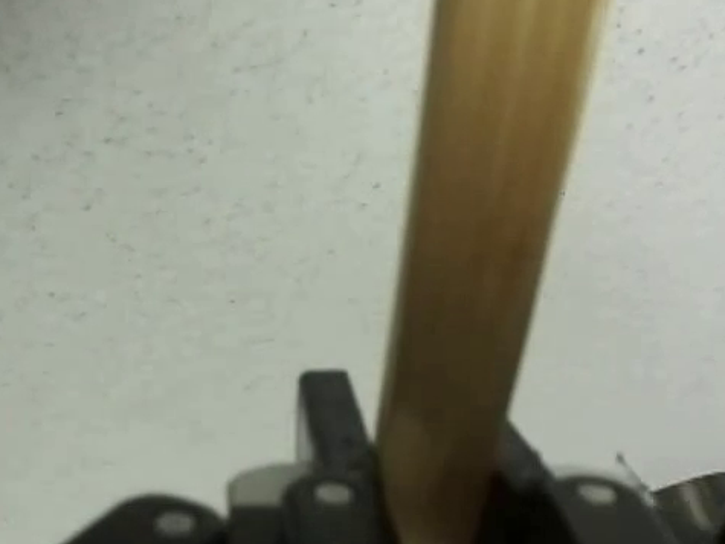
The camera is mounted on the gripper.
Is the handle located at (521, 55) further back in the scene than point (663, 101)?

No

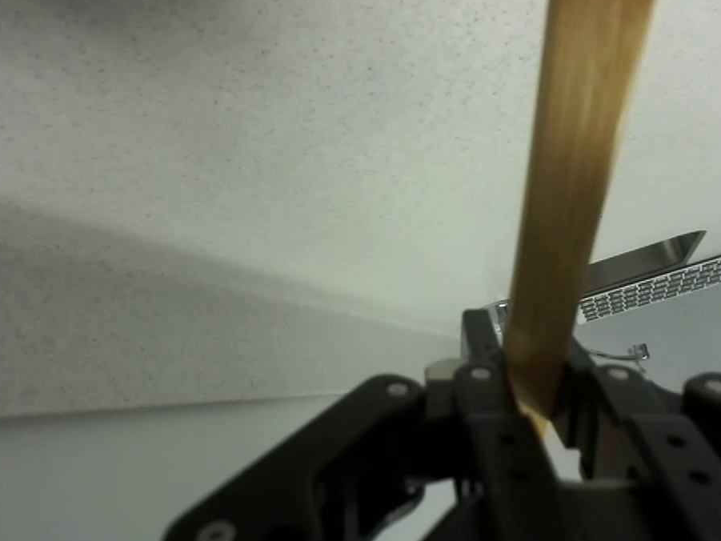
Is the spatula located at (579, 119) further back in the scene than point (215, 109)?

No

